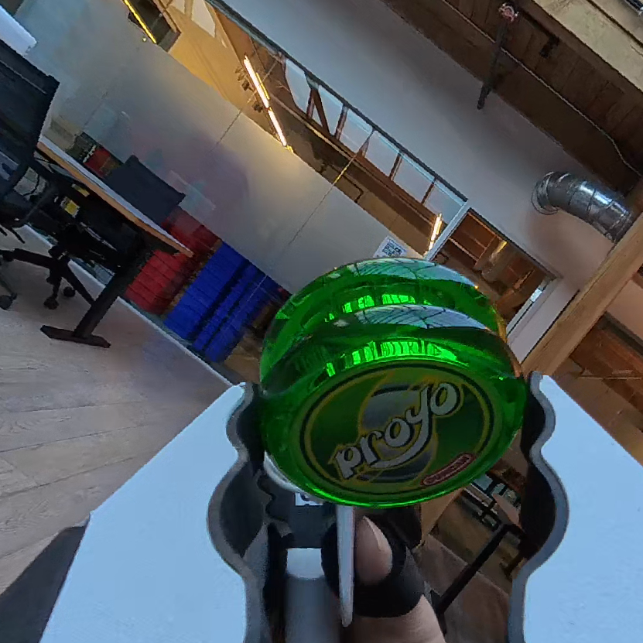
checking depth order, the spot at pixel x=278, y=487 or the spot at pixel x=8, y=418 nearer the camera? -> the spot at pixel x=278, y=487
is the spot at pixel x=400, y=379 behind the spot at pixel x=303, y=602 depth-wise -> no
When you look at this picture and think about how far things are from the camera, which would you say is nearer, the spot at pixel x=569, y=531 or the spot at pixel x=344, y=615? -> the spot at pixel x=569, y=531
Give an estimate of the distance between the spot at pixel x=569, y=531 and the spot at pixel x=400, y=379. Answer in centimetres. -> 4.9 cm
